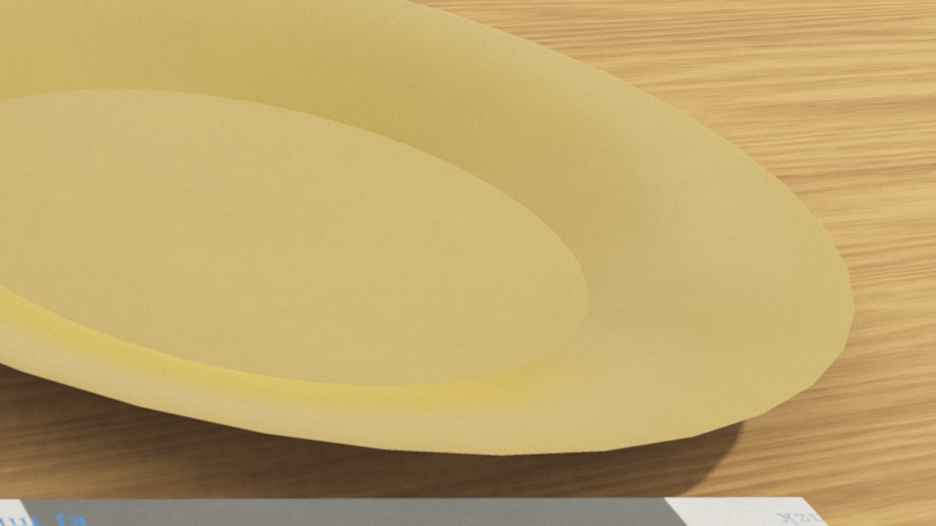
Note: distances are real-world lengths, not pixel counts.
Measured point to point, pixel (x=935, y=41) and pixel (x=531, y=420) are 0.309 m apart.
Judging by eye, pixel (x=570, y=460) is 0.575 m from the camera.
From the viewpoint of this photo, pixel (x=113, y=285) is 0.589 m away.
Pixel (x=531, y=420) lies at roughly 0.554 m from the camera.
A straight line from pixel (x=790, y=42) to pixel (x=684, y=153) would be 0.136 m long.
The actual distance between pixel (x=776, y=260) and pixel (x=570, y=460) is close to 0.083 m.
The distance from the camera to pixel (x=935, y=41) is 0.834 m.
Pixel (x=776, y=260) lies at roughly 0.638 m from the camera.
